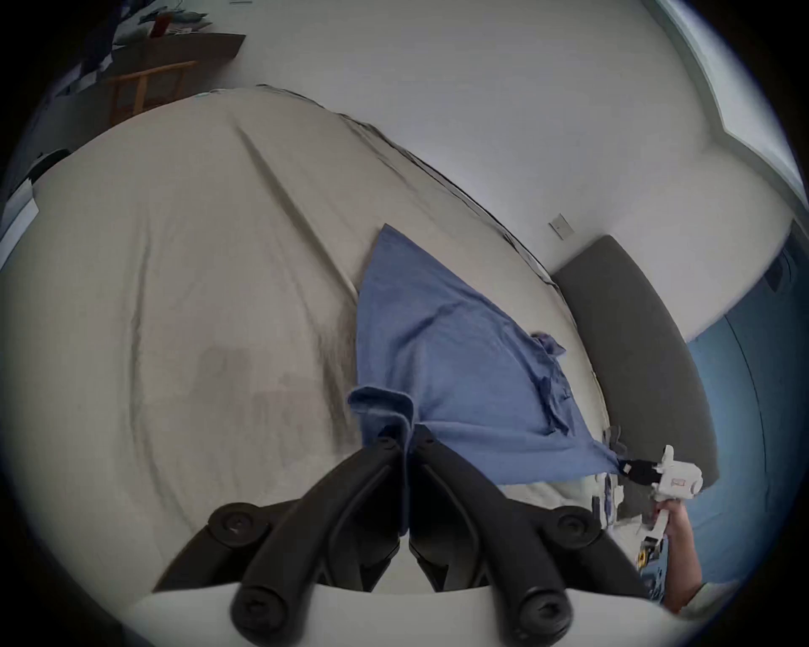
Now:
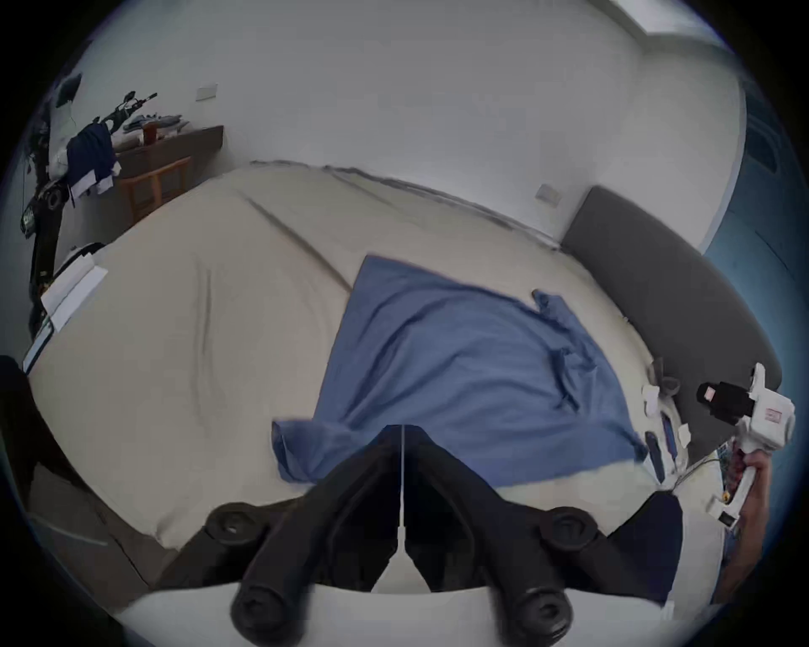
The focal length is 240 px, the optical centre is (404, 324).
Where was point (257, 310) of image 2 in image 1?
[210, 340]
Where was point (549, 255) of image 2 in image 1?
[544, 288]
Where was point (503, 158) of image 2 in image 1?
[533, 174]
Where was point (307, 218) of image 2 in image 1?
[307, 176]
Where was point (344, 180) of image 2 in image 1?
[360, 135]
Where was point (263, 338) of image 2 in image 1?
[221, 402]
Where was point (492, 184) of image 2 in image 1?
[511, 196]
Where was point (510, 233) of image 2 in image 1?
[514, 256]
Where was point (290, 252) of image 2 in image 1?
[274, 229]
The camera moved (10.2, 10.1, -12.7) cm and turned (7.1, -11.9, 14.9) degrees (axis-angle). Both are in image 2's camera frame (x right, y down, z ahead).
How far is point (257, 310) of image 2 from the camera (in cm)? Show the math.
In image 1: (210, 340)
Lens distortion: too large to triangulate
Depth by eye ≈ 32.9 cm
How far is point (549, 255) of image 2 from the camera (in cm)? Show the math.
In image 1: (544, 288)
Lens distortion: too large to triangulate
Depth by eye ≈ 101.3 cm
